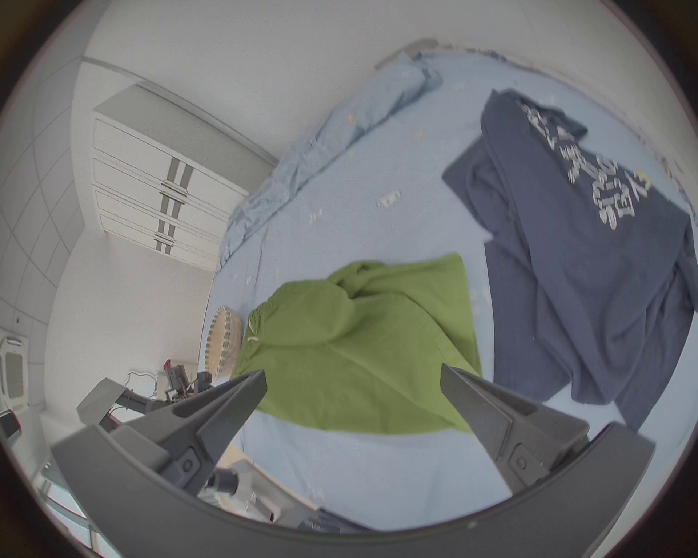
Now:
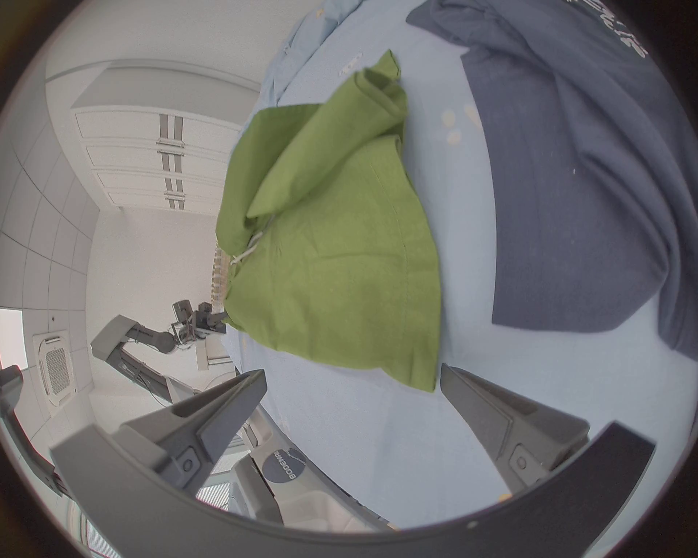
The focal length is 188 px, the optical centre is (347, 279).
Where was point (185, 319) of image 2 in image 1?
[181, 387]
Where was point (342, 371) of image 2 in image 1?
[398, 445]
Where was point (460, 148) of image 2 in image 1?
[478, 318]
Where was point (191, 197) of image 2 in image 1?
[179, 245]
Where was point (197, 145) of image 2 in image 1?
[200, 198]
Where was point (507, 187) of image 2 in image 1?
[501, 346]
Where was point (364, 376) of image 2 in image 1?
[417, 446]
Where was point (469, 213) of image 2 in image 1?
[481, 356]
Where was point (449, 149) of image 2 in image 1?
[473, 317]
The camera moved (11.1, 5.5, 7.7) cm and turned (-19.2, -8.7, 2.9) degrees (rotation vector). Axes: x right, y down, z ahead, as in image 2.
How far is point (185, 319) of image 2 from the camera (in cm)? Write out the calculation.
Same point in image 1: (181, 387)
Lens distortion: too large to triangulate
Depth by eye ≈ 45.1 cm
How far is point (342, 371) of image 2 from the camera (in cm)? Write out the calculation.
Same point in image 1: (398, 445)
Lens distortion: too large to triangulate
Depth by eye ≈ 15.8 cm
